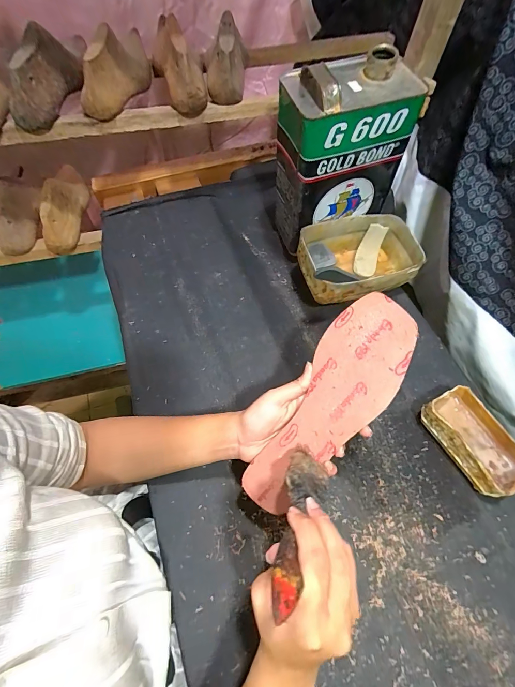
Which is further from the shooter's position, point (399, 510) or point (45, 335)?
point (45, 335)

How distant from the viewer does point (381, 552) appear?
0.386 meters

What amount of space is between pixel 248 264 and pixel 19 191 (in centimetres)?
44.5

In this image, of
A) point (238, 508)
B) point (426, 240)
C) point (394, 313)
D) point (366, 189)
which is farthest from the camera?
point (426, 240)

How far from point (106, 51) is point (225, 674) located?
76.1 cm

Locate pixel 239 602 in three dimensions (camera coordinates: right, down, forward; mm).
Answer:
(-20, 275, 351)

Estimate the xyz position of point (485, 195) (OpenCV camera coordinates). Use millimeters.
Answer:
(382, -248, 553)

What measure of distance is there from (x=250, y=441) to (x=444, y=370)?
0.331 m

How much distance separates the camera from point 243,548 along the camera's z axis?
37.4 centimetres

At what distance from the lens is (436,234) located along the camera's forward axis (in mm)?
737

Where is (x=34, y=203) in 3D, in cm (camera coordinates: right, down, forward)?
(-42.2, -26.6, 62.6)

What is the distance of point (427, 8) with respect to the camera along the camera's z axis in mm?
521

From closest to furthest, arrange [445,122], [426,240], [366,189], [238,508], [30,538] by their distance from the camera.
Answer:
[30,538]
[238,508]
[366,189]
[445,122]
[426,240]

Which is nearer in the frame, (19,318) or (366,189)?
(366,189)

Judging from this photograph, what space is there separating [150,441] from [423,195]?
70.5 cm

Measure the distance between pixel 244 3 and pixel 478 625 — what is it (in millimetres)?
1290

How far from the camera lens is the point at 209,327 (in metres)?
0.521

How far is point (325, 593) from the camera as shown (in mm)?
204

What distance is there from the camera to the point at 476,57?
0.531m

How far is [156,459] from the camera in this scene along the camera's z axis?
0.369m

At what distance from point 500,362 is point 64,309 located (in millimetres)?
952

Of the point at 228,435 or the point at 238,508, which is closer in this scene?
the point at 228,435

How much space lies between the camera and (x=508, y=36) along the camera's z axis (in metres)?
0.435
